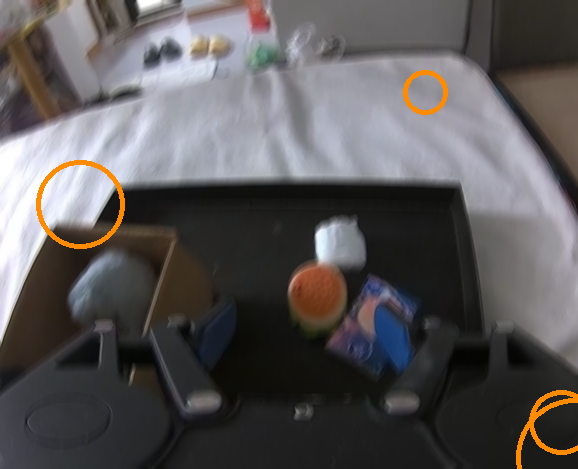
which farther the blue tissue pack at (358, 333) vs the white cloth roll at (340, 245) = The white cloth roll.
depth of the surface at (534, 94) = 0.419 metres.
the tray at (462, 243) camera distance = 0.285 metres.
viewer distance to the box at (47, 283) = 0.253 metres.
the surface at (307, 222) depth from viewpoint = 0.341 metres.
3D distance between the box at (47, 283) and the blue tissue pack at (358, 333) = 0.283 metres.
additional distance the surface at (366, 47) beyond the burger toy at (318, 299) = 1.055 metres.
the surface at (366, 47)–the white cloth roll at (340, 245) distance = 1.371 metres.
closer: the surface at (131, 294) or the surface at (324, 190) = The surface at (131, 294).
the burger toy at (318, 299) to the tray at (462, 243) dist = 0.148 metres.
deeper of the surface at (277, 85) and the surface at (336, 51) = The surface at (336, 51).
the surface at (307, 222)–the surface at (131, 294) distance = 0.184 metres.
